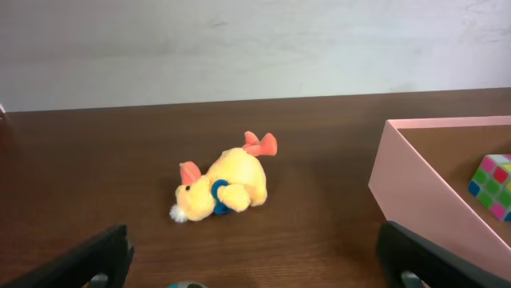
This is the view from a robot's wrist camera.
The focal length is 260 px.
Question: Which has fewer pixel columns between it and the image's right edge: the colour cube located at <490, 183> or the yellow plush duck?
[A] the colour cube
[B] the yellow plush duck
Answer: [A] the colour cube

Question: When listing objects in order starting from the image's left edge, does the colour cube located at <490, 183> come before or after the gripper?
[A] after
[B] before
Answer: [A] after

